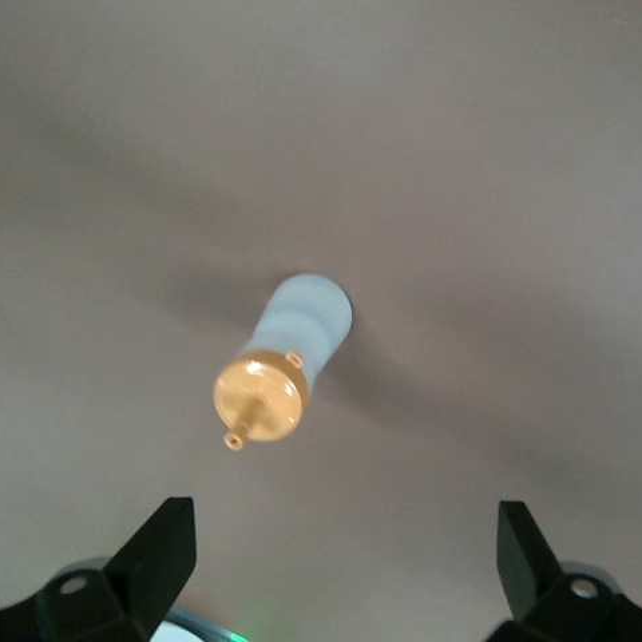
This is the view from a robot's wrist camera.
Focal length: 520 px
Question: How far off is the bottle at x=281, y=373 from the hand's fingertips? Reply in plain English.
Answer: My estimate: 0.126 m.

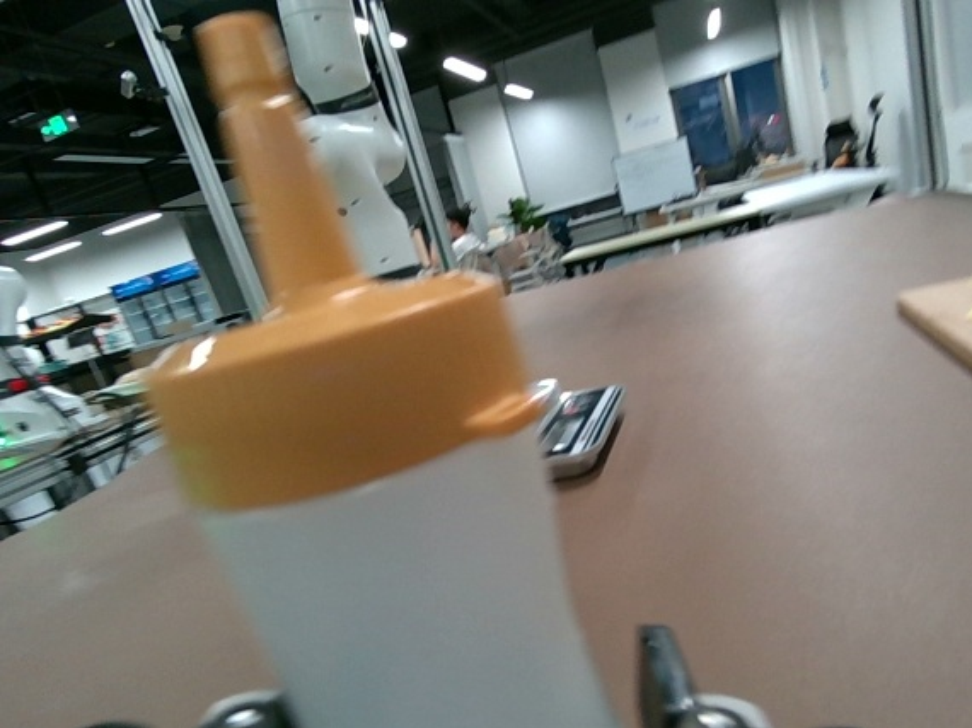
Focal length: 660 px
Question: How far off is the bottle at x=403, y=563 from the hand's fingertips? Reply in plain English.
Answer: My estimate: 0.094 m.

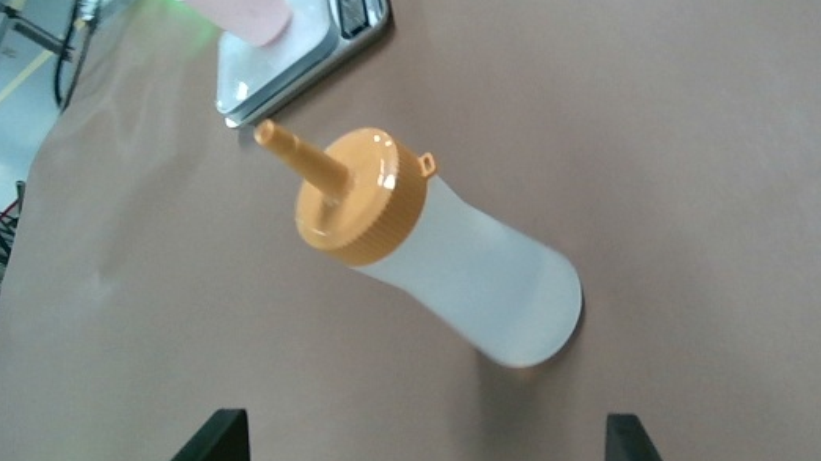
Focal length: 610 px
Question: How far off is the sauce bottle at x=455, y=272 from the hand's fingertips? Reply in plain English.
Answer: My estimate: 0.096 m.

